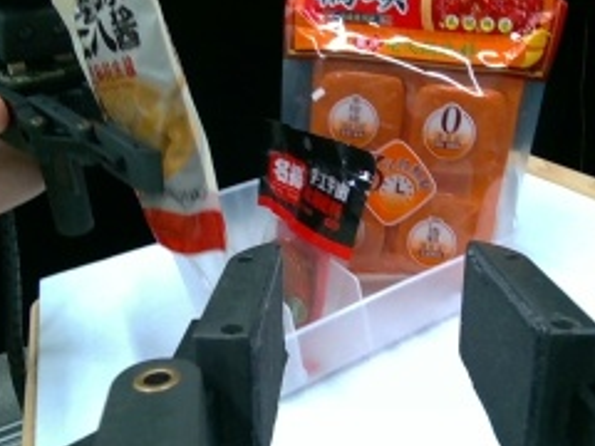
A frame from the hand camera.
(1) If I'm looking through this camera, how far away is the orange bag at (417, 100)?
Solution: 37 centimetres
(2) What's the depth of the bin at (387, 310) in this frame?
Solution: 34 centimetres
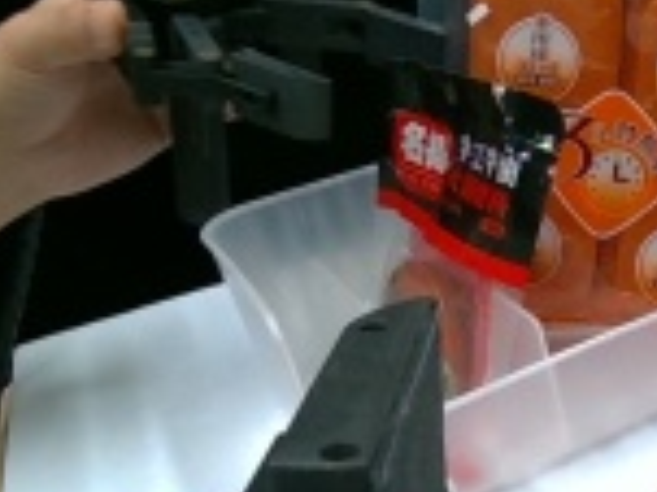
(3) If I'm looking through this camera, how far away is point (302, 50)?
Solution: 42 centimetres
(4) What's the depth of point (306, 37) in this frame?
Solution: 42 centimetres
